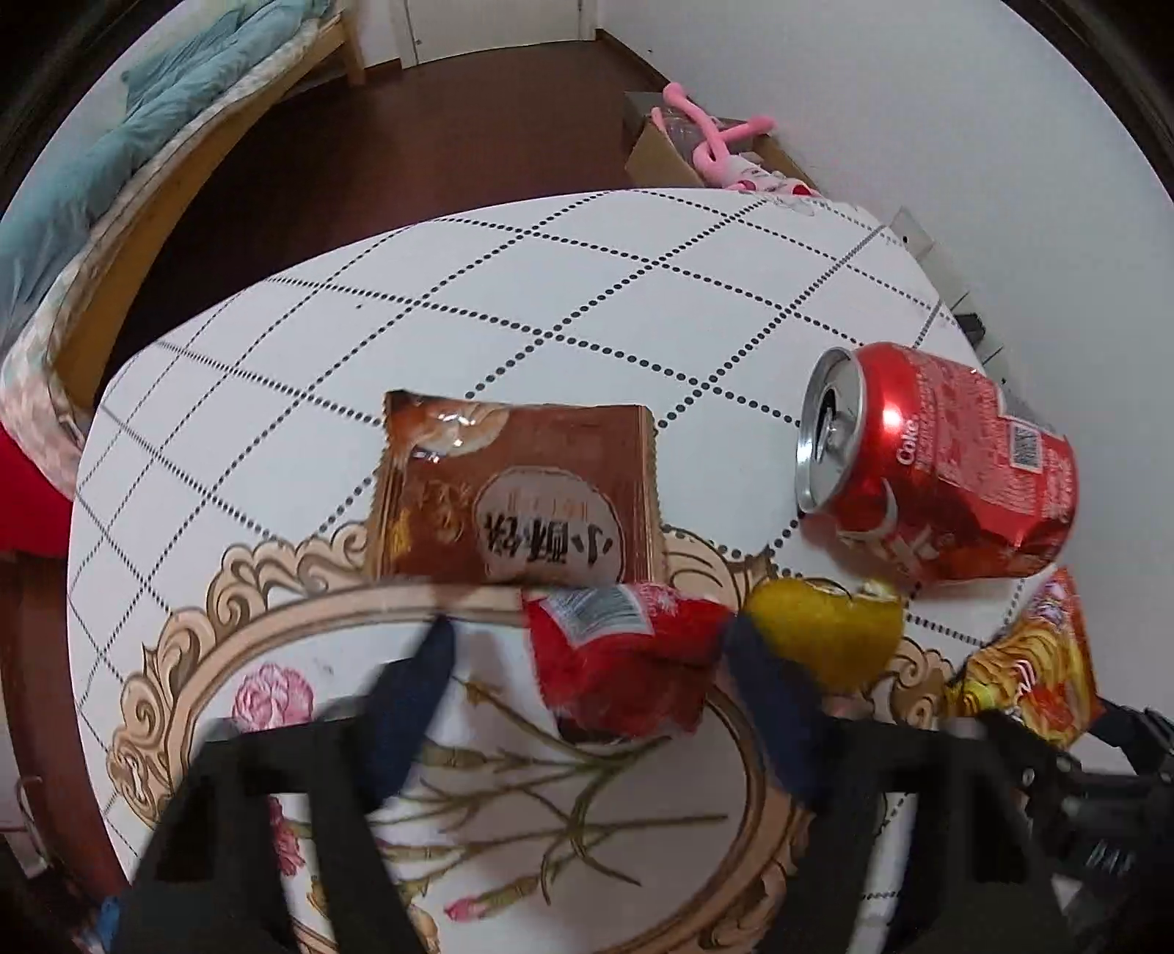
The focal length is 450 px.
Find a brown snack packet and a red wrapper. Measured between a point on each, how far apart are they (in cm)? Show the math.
Brown snack packet: pixel (540, 494), depth ≈ 12.4 cm
Red wrapper: pixel (625, 660), depth ≈ 10.3 cm
Difference in the image plane ≈ 4.6 cm
Depth difference = 12.4 − 10.3 = 2.1 cm
Total distance = √(difference in the image plane² + depth difference²) = √(4.6² + 2.1²) = 5.1 cm
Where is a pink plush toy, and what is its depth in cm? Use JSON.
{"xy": [715, 164], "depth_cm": 58.2}
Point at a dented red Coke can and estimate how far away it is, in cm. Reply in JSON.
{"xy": [919, 461], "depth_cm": 9.5}
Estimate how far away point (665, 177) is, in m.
0.616
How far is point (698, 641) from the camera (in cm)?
10.7
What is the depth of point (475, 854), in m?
0.106
